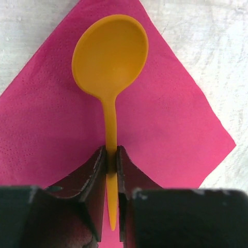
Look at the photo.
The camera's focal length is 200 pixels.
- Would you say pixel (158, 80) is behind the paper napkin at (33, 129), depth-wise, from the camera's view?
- Yes
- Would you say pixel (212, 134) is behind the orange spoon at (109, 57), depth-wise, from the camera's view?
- Yes
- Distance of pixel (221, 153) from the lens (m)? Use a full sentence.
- The z-distance from the camera to pixel (221, 153) is 0.216 m.
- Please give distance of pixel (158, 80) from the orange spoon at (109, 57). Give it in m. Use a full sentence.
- As the crow flies, pixel (158, 80) to the orange spoon at (109, 57) is 0.052 m.
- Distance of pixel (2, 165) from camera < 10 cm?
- No
